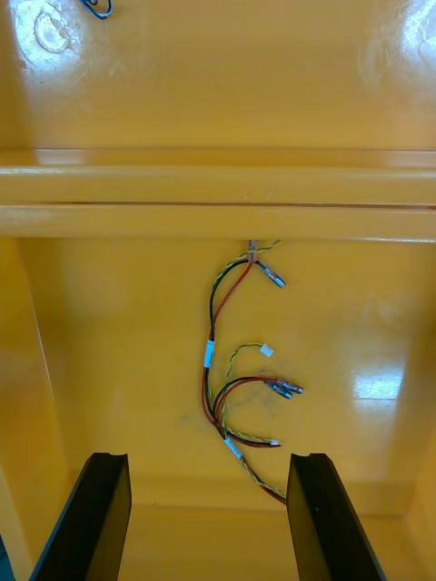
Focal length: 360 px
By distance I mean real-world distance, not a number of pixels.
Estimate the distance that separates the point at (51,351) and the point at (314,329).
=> About 0.188 m.
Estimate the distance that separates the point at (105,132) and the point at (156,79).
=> About 0.039 m.
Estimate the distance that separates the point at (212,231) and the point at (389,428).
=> About 0.226 m.
